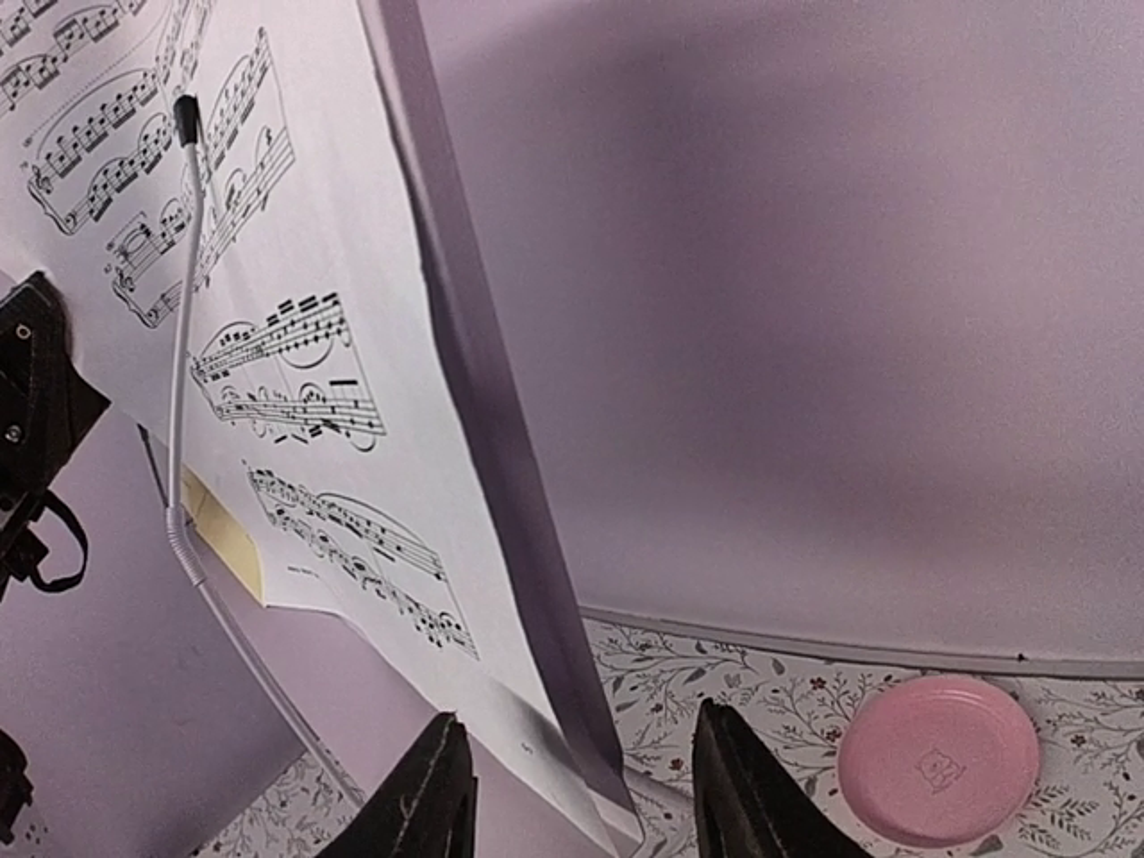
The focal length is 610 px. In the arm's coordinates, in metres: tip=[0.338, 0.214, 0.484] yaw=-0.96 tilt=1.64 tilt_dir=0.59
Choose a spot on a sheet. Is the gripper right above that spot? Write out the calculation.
Sheet: at (324, 429)
Going straight down, the gripper lands at: (583, 736)
Offset right in the image: about -0.037 m
Offset up in the image: about 0.040 m
Image right, in the arm's axes = (cos(yaw), sin(yaw)) = (cos(-0.96), sin(-0.96)) = (0.574, -0.819)
Image up, in the arm's axes = (-sin(yaw), cos(yaw)) = (0.819, 0.574)
Move = offset right * image right + offset up * image up = -0.037 * (0.574, -0.819) + 0.040 * (0.819, 0.574) = (0.012, 0.053) m
Goal = tip + move = (0.338, 0.214) + (0.012, 0.053) = (0.350, 0.267) m
Length of the move = sqrt(0.012^2 + 0.053^2) = 0.054 m
Lined up (within 0.02 m)? 0.054 >= 0.02, so no
